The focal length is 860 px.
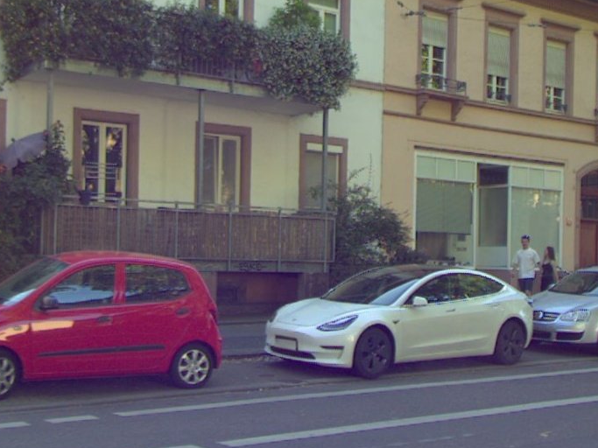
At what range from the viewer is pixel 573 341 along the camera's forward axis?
1576 centimetres

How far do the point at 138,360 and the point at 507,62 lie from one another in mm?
16470

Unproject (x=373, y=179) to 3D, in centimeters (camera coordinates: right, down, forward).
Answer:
(169, -99, 2050)

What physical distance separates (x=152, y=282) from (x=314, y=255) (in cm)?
775

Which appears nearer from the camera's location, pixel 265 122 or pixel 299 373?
pixel 299 373

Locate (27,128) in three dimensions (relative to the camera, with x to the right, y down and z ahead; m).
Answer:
(-4.61, -1.56, 14.27)

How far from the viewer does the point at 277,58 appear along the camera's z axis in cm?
1678

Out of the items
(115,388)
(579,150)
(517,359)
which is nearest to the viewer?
(115,388)

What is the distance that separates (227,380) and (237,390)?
26.1 inches

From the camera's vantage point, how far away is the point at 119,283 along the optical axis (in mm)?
9727

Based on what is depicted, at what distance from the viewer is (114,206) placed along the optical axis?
584 inches

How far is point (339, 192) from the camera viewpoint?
18275mm

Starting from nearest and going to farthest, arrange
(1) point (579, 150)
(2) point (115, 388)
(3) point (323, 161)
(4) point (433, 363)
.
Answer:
(2) point (115, 388) → (4) point (433, 363) → (3) point (323, 161) → (1) point (579, 150)

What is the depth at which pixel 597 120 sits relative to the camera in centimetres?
2544

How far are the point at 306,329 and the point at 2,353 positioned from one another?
4118 mm

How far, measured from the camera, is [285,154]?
1894 centimetres

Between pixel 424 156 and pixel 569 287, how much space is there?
6785 mm

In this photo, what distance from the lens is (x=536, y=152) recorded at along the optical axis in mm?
24157

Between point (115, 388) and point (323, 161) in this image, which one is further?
point (323, 161)

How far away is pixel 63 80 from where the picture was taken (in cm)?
1577

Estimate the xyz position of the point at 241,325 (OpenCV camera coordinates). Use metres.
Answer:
(-1.04, 1.71, 15.12)

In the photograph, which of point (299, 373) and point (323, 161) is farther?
point (323, 161)

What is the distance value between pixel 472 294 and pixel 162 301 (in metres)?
5.22
